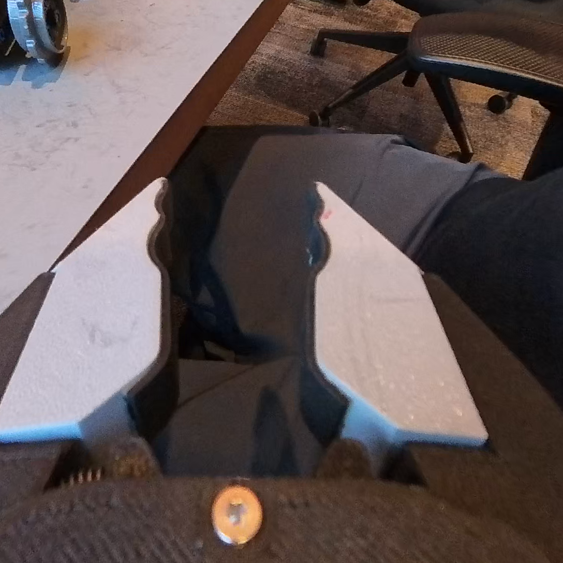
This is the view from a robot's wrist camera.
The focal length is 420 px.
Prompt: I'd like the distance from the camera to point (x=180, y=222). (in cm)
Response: ~33.8 centimetres

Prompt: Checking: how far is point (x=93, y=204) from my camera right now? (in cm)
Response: ~14.7 centimetres

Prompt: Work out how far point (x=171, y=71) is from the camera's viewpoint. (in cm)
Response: ~19.3 centimetres

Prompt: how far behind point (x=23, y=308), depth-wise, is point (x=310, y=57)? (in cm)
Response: ~127.2 centimetres

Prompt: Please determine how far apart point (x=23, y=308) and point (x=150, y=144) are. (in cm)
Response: ~11.0 centimetres

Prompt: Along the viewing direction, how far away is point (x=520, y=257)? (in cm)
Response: ~19.0 centimetres

